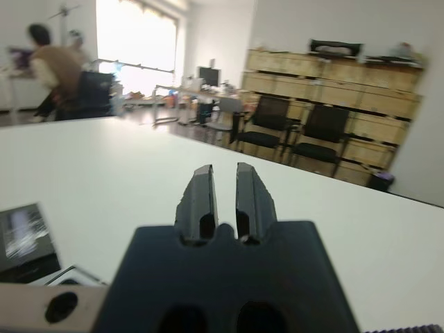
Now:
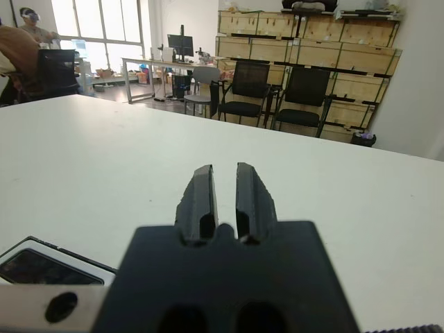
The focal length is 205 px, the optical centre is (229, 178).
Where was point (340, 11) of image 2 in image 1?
[363, 56]
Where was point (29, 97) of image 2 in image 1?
[66, 111]
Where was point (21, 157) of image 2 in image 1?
[63, 176]
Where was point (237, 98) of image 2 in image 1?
[257, 128]
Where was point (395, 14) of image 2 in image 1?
[419, 62]
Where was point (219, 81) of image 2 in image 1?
[241, 112]
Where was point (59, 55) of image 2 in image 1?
[98, 78]
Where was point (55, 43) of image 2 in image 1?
[94, 65]
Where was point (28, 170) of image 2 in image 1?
[69, 191]
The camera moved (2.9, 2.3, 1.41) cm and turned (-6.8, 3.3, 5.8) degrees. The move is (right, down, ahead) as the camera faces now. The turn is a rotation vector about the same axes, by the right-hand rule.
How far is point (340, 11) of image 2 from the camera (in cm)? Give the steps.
Match in image 1: (363, 56)
Lens distortion: small
Without the rotation = (363, 56) rotated by (6.8, -3.3, -5.8) degrees = (343, 12)
Shift in x = 343 - 340 = 3 px, too small to triangulate
Depth by eye ≈ 230.8 cm
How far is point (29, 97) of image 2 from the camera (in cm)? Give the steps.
Match in image 1: (66, 111)
Lens distortion: too large to triangulate
Depth by eye ≈ 186.9 cm
